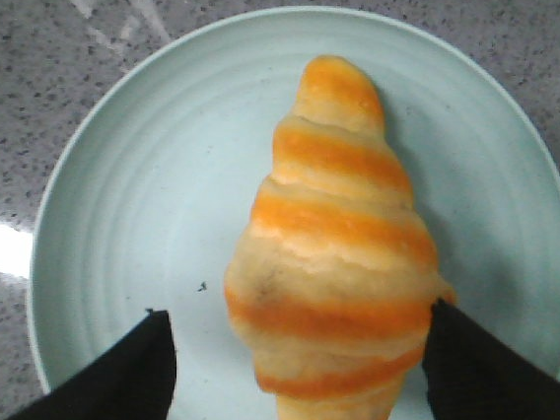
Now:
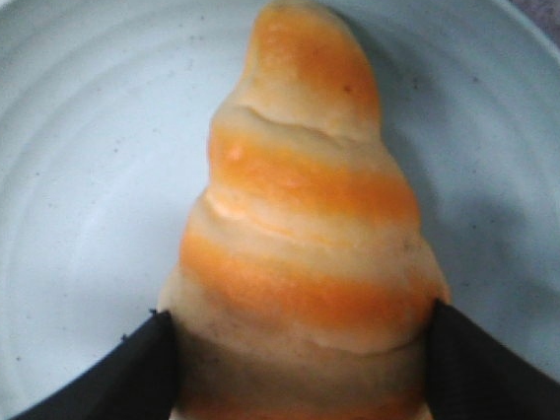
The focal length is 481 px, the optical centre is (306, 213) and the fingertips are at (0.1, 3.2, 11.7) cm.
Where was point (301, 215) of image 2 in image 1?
[334, 176]
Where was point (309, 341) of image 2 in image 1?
[338, 256]
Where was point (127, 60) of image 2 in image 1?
[222, 93]
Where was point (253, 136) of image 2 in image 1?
[305, 130]
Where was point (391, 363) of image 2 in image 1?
[393, 276]
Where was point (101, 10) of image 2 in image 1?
[210, 62]
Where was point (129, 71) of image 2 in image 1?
[222, 101]
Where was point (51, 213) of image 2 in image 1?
[162, 193]
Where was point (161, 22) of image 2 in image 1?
[244, 70]
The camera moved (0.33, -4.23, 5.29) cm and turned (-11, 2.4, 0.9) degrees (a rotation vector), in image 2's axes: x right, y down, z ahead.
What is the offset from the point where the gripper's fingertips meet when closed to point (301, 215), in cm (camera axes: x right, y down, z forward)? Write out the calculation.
Match in image 1: (334, 176)
Lens distortion: small
With the camera's turn undone = (334, 176) rotated by (11, -2.4, -0.9) degrees = (313, 80)
Disparity in y = 80 - 215 = -135 px
Pixels from centre = 80 - 213 = -133 px
Depth = (focal length * move down - pixels from centre * move ahead) / disparity = (481 * (-4.23) - (-133) * 5.29) / (-135) = (-2034.63 - (-703.57)) / (-135) = -1331.06 / (-135) = 9.9 cm
Right of the camera = (x - centre x) * depth / focal length = (301 - 306) * 9.9 / 481 = -0.1 cm
Down from the camera = (y - centre y) * depth / focal length = (215 - 213) * 9.9 / 481 = 0.0 cm
From the fingertips = (right, down, depth) - fingertips = (-0.1, 0.0, 9.9) - (0.1, 3.2, 11.7) = (-0.2, -3.2, -1.8) cm
Would closing now pinch that exact spot? no
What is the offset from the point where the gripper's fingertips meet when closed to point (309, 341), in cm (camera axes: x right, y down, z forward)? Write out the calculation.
Match in image 1: (338, 256)
Lens distortion: small
With the camera's turn undone = (338, 256) rotated by (11, -2.4, -0.9) degrees = (318, 163)
Disparity in y = 163 - 341 = -178 px
Pixels from centre = 163 - 213 = -50 px
Depth = (focal length * move down - pixels from centre * move ahead) / disparity = (481 * (-4.23) - (-50) * 5.29) / (-178) = (-2034.63 - (-264.5)) / (-178) = -1770.13 / (-178) = 9.9 cm
Right of the camera = (x - centre x) * depth / focal length = (309 - 306) * 9.9 / 481 = 0.1 cm
Down from the camera = (y - centre y) * depth / focal length = (341 - 213) * 9.9 / 481 = 2.6 cm
From the fingertips = (right, down, depth) - fingertips = (0.1, 2.6, 9.9) - (0.1, 3.2, 11.7) = (0.0, -0.6, -1.8) cm
Would closing now pinch that exact spot? maybe
